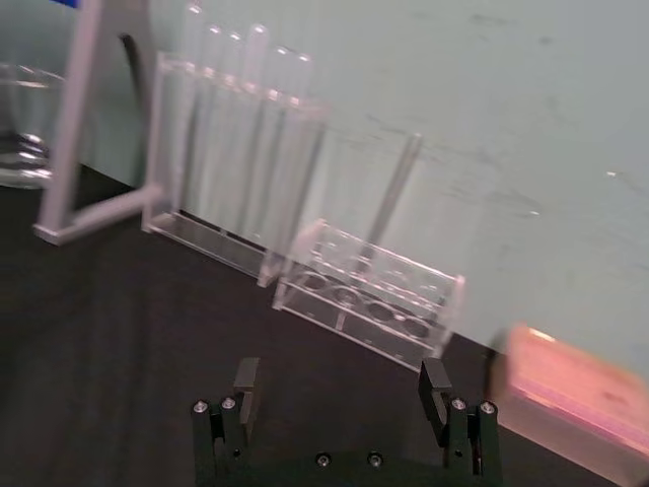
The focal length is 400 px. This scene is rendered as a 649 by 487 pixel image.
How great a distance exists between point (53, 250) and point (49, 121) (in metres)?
0.194

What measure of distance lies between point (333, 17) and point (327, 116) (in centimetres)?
8.7

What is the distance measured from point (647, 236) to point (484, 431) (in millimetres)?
305

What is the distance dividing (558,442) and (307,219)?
0.998 feet

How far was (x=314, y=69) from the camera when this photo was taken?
0.386 m

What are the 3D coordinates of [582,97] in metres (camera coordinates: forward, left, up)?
(0.315, -0.207, 0.116)

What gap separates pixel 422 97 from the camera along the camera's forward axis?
0.359 m

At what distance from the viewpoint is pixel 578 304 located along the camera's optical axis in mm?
371

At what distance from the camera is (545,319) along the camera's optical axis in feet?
1.270

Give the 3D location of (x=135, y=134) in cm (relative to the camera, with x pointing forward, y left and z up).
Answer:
(49.3, 23.2, 13.6)

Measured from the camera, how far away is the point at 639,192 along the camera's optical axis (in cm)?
32.3

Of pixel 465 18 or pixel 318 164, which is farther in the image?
pixel 318 164

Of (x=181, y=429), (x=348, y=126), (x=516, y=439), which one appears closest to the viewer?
(x=181, y=429)

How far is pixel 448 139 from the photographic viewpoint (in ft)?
1.189

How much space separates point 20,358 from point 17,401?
0.115 feet

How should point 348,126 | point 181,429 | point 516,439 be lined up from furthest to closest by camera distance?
point 348,126 → point 516,439 → point 181,429

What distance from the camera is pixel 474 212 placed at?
37.7 centimetres

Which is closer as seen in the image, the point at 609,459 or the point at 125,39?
the point at 609,459

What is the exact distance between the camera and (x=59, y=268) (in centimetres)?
34.7

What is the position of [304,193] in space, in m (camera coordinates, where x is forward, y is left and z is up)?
(0.437, 0.019, 0.055)

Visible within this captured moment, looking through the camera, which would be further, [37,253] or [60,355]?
[37,253]

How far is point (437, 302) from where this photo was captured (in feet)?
1.350

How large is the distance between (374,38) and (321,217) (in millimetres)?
182
